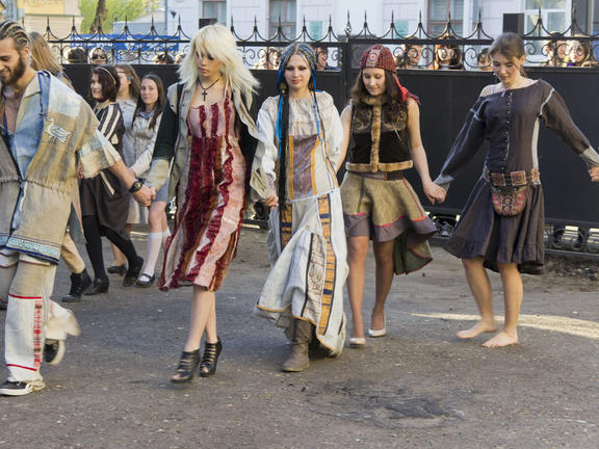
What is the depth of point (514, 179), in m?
6.941
